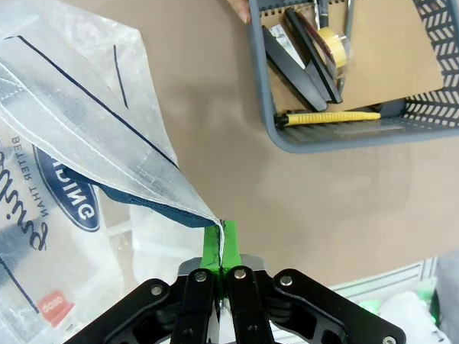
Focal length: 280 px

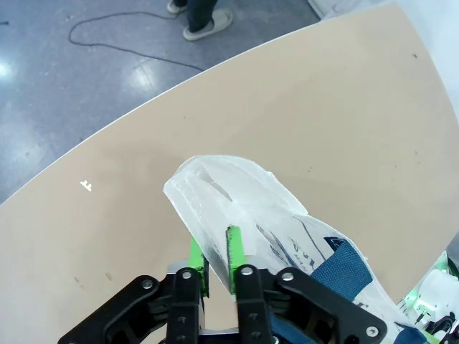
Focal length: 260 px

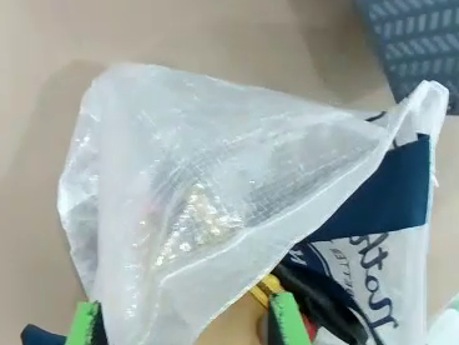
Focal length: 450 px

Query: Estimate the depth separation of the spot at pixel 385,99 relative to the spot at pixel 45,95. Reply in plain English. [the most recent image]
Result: That's about 14.9 cm.
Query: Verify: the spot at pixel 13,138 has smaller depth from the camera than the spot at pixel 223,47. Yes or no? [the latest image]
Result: yes
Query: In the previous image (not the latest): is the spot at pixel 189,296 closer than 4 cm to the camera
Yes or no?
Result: no
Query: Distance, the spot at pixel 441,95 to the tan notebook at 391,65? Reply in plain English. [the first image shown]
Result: approx 7.2 cm
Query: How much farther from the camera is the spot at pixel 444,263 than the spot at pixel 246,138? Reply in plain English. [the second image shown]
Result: Depth difference is 26.6 cm.
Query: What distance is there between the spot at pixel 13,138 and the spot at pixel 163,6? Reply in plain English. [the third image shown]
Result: ~14.8 cm
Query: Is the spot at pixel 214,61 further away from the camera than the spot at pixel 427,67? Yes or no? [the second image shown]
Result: yes
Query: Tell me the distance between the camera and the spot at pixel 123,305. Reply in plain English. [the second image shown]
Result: 8.5 cm, roughly.
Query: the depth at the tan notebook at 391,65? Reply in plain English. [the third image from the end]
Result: 28.0 cm from the camera.
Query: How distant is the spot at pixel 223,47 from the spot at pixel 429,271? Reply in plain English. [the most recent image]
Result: About 39.7 cm.
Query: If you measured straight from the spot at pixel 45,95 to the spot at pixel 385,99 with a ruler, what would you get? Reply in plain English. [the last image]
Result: roughly 32.7 cm
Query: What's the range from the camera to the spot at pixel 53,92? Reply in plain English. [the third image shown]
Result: About 29.9 cm from the camera.
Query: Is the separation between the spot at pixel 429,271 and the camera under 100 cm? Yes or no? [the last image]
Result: yes
